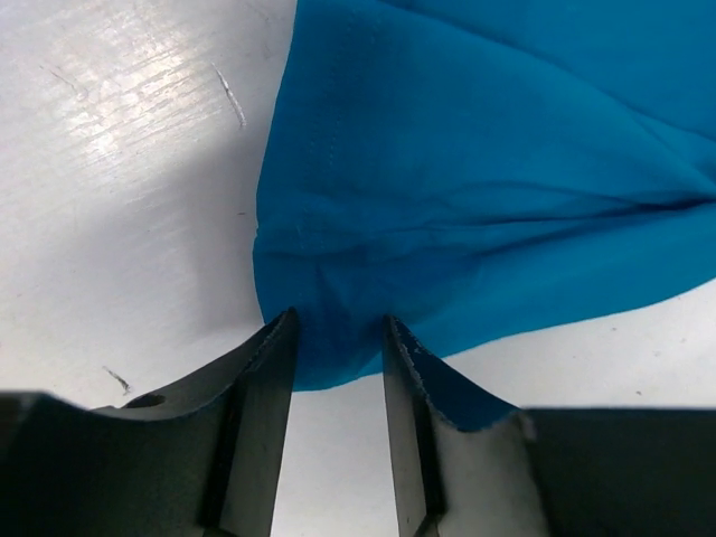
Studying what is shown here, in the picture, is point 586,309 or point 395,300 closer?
point 395,300

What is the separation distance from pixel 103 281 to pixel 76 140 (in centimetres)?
4.4

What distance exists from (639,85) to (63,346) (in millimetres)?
213

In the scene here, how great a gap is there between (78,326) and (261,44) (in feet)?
0.355

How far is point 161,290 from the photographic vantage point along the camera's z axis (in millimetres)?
147

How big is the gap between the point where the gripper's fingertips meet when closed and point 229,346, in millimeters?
44

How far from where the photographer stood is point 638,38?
136mm

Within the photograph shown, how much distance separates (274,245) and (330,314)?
0.033 metres

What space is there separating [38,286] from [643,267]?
0.225 m

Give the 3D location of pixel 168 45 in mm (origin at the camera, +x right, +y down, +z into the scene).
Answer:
(-51, -62, 118)

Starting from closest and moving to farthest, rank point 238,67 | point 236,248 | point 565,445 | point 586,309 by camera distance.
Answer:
point 565,445 → point 238,67 → point 236,248 → point 586,309

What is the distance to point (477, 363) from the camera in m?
0.191

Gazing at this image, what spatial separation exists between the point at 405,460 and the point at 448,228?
0.092 meters

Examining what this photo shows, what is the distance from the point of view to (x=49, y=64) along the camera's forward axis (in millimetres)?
115

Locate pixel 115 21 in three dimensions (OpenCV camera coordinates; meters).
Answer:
(-0.063, -0.066, 0.114)

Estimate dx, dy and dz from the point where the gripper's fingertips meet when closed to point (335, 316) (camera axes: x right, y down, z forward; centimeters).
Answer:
(-0.2, -0.2, 0.9)

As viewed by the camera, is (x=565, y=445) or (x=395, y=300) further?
(x=395, y=300)

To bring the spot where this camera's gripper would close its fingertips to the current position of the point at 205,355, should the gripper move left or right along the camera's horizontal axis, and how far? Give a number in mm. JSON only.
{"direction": "left", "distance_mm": 50}

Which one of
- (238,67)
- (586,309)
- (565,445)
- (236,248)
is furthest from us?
(586,309)

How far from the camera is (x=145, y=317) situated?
0.149 metres

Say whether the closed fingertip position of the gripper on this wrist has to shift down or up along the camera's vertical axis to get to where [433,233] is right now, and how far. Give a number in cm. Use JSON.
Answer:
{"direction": "up", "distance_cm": 3.1}

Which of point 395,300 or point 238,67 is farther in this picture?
point 395,300

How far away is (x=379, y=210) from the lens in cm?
14.7

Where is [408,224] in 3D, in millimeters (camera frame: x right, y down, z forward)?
(18, -16, 151)

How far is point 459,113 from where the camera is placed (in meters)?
0.138

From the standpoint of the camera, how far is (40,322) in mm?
142

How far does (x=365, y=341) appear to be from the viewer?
0.539 ft
